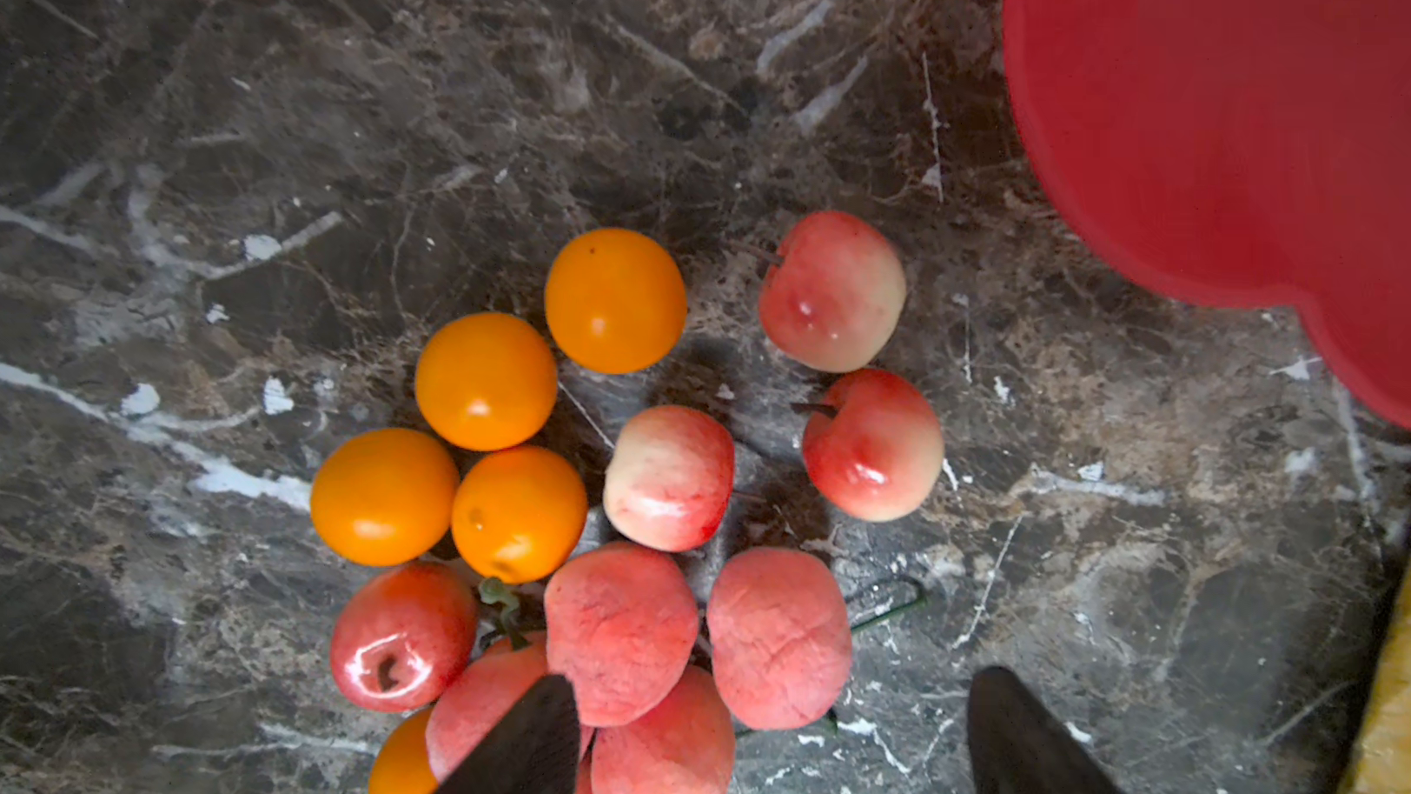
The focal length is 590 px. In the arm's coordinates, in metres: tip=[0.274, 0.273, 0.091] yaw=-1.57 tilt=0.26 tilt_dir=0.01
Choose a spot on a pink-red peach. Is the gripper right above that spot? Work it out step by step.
Pink-red peach: pixel (779, 628)
Spot straight below the gripper: (778, 494)
Offset right in the picture: about 0.001 m
Offset up in the picture: about -0.015 m
Picture right, in the arm's axes = (cos(yaw), sin(yaw)) = (cos(-1.57), sin(-1.57)) = (0.001, -1.000)
Picture up, in the arm's axes = (-sin(yaw), cos(yaw)) = (1.000, 0.001)
Move = offset right * picture right + offset up * picture up = 0.001 * (0.001, -1.000) + (-0.015) * (1.000, 0.001) = (-0.015, -0.001) m
Target = tip + move = (0.274, 0.273) + (-0.015, -0.001) = (0.259, 0.272) m
Length of the move = sqrt((-0.015)^2 + (-0.001)^2) = 0.015 m
Lined up (within 0.02 m)? 0.015 < 0.02, so yes
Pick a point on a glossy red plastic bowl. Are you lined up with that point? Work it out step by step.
Glossy red plastic bowl: pixel (1307, 44)
Spot straight below the gripper: (778, 494)
Offset right in the picture: about 0.133 m
Offset up in the picture: about 0.115 m
Picture right, in the arm's axes = (cos(yaw), sin(yaw)) = (cos(-1.57), sin(-1.57)) = (0.001, -1.000)
Picture up, in the arm's axes = (-sin(yaw), cos(yaw)) = (1.000, 0.001)
Move = offset right * picture right + offset up * picture up = 0.133 * (0.001, -1.000) + 0.115 * (1.000, 0.001) = (0.115, -0.133) m
Target = tip + move = (0.274, 0.273) + (0.115, -0.133) = (0.389, 0.140) m
Length of the move = sqrt(0.115^2 + (-0.133)^2) = 0.176 m
Lined up (within 0.02 m)? 0.176 >= 0.02, so no
